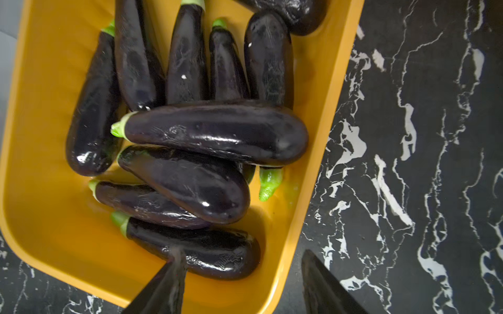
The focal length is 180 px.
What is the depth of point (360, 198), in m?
0.182
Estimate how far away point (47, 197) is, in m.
0.176
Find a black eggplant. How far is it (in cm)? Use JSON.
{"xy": [222, 254], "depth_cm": 16.0}
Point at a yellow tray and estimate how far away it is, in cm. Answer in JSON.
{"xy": [60, 232], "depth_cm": 17.2}
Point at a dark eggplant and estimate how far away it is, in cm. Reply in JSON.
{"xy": [140, 75], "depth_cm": 16.5}
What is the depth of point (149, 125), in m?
0.132
